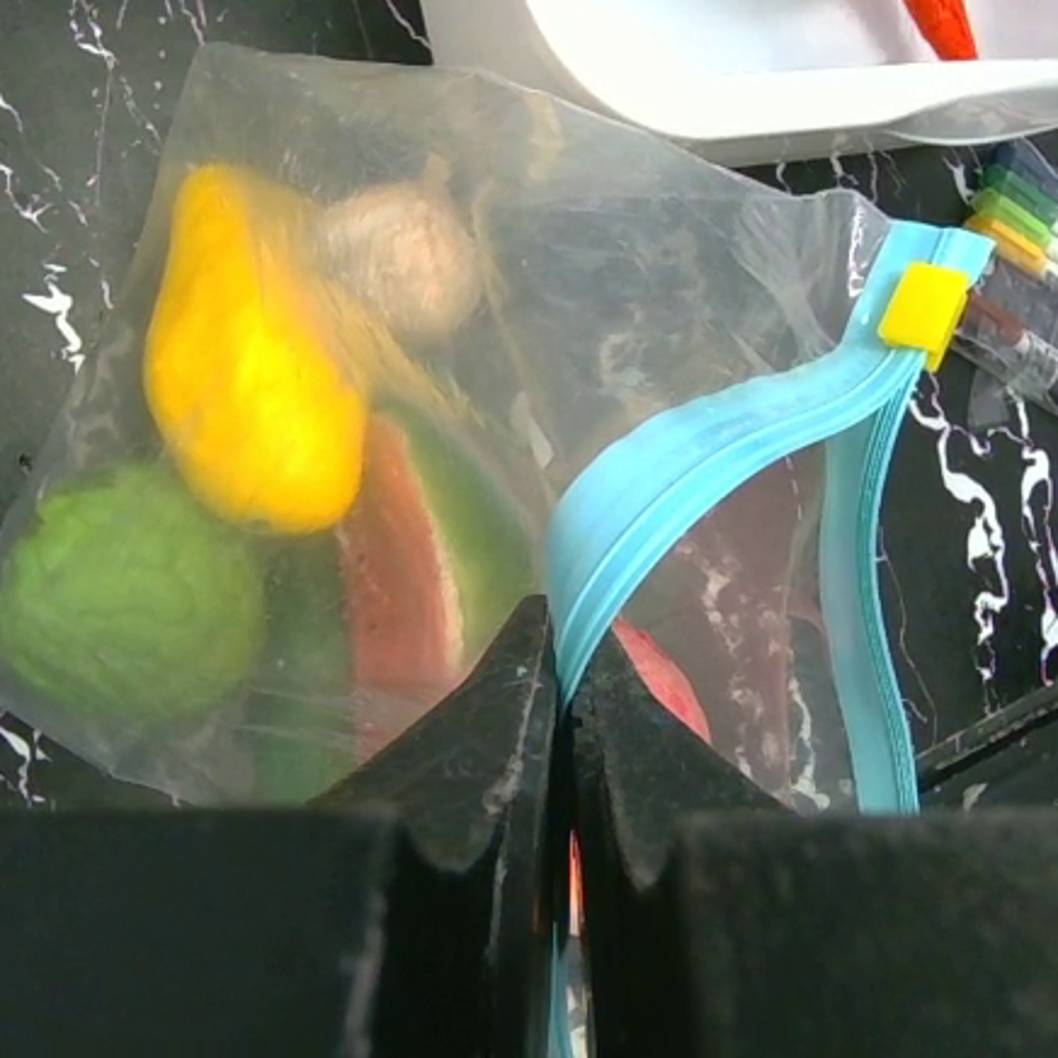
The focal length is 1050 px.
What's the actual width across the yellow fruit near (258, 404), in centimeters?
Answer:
~4.9 cm
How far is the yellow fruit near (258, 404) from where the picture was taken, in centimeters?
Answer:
~27.1 cm
